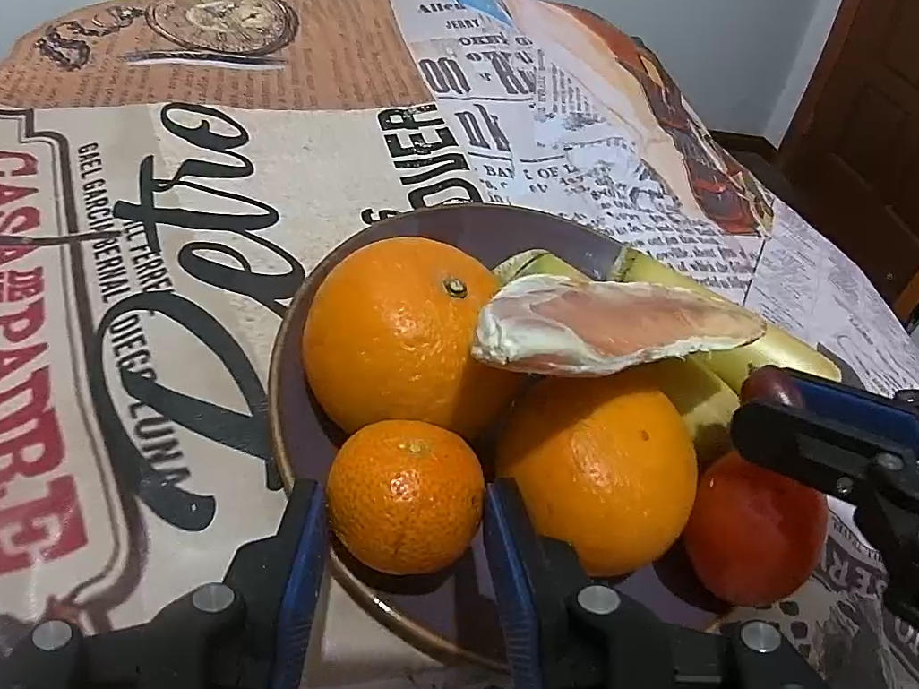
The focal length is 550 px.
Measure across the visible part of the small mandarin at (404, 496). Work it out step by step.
Physical size ≈ 3.5 cm
Opposite edges: (396, 576), (412, 420)
Size in the image = √((412 - 396)² + (576 - 420)²) = 157 px
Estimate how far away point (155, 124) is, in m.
0.294
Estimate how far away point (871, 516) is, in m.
0.090
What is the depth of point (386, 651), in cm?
13.9
